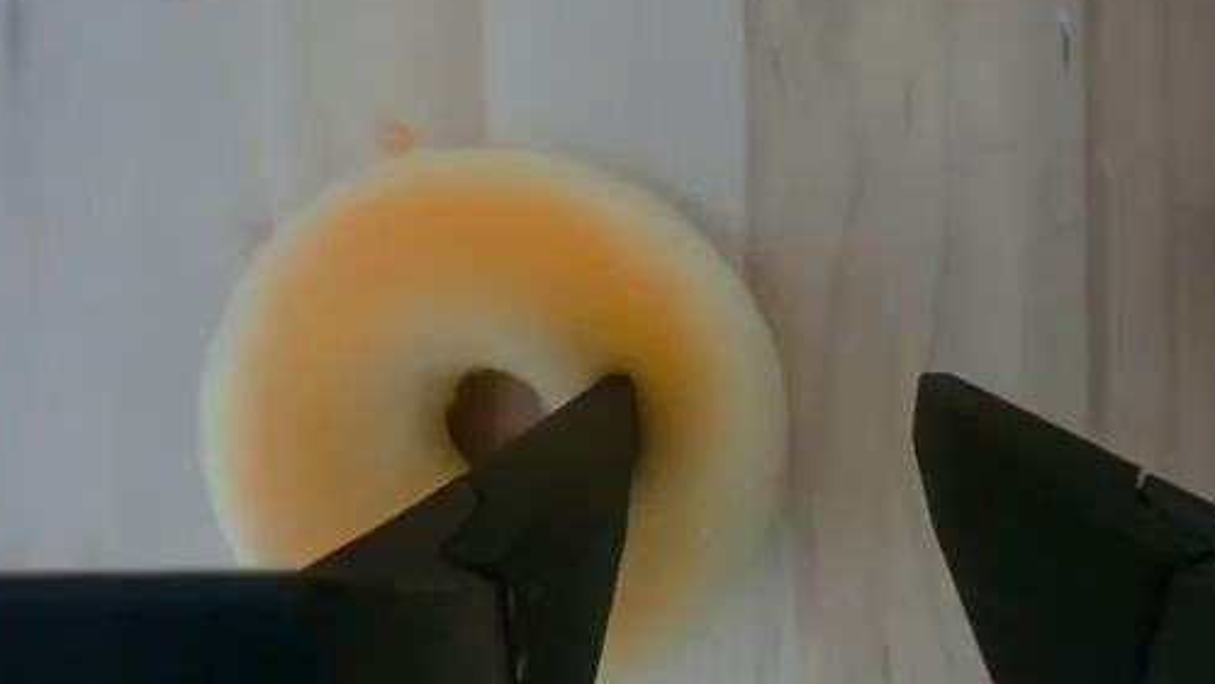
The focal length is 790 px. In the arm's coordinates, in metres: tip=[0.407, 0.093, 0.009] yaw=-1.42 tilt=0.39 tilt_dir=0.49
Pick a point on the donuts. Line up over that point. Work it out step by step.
Donuts: at (329, 412)
Where the gripper would land: (789, 394)
Gap right in the picture ≈ -0.072 m
Gap up in the picture ≈ -0.002 m
Picture right, in the arm's axes = (cos(yaw), sin(yaw)) = (cos(-1.42), sin(-1.42)) = (0.150, -0.989)
Picture up, in the arm's axes = (-sin(yaw), cos(yaw)) = (0.989, 0.150)
Move = gap right × picture right + gap up × picture up = -0.072 × (0.150, -0.989) + (-0.002) × (0.989, 0.150) = (-0.013, 0.071) m
Target = tip + move = (0.407, 0.093) + (-0.013, 0.071) = (0.394, 0.164) m
Distance to move = √((-0.013)² + 0.071²) = 0.072 m
Already lined up (within 0.02 m)? 0.072 ≥ 0.02, so no
